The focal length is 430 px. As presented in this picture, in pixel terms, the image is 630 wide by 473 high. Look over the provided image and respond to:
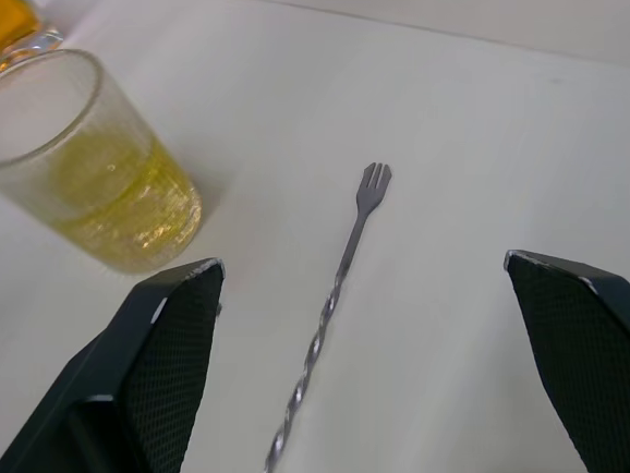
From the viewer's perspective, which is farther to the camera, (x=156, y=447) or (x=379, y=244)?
(x=379, y=244)

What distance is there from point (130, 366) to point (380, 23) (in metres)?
0.307

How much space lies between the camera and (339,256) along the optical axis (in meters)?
0.215

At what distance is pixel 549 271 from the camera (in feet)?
0.271

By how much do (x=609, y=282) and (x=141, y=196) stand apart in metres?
0.190

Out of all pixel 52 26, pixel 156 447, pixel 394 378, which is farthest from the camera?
pixel 52 26

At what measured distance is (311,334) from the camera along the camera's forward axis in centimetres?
19.7

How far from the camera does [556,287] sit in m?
0.080

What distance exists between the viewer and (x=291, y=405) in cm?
18.3

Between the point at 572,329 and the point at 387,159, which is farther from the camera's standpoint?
the point at 387,159

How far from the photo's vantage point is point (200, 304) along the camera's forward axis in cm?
8.6

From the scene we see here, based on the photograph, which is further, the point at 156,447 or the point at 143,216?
the point at 143,216

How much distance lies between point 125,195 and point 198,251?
0.053m

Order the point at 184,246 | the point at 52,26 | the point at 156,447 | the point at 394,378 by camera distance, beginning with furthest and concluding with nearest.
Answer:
the point at 52,26 > the point at 184,246 > the point at 394,378 > the point at 156,447

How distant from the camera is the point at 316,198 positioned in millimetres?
236

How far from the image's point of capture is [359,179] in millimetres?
236

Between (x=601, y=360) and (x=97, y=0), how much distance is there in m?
0.485

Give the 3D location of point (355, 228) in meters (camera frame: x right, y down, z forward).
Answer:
(0.021, -0.004, 0.221)

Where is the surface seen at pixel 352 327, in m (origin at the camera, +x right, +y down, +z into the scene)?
(0.017, 0.041, 0.195)

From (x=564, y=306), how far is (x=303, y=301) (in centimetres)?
14.0

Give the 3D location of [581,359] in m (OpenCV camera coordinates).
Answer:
(0.046, 0.021, 0.072)

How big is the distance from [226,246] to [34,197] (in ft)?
0.298

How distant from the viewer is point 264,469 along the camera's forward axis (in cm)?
17.2
